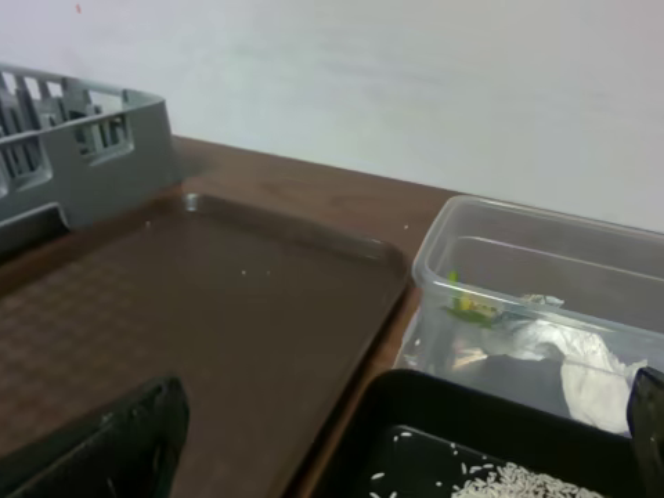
**Question:** Depth reading at the black tray seen at [419, 414]? Tell me briefly.
**Answer:** Roughly 27.9 cm from the viewpoint.

**Question:** left or right of the jaws: the black tray seen at [419, 414]
Tell me briefly.
**Answer:** I'm going with right.

